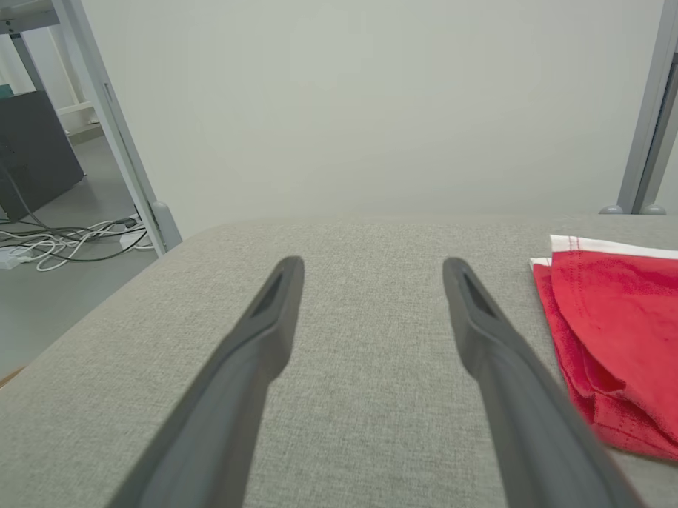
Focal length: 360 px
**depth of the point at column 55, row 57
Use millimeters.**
2858 mm.

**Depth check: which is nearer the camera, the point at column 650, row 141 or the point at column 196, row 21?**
The point at column 650, row 141.

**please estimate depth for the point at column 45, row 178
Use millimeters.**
1665 mm.

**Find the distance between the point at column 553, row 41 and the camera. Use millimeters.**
492 mm.

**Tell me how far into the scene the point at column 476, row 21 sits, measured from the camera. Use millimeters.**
513 mm.

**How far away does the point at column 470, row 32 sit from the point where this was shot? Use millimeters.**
523 mm.

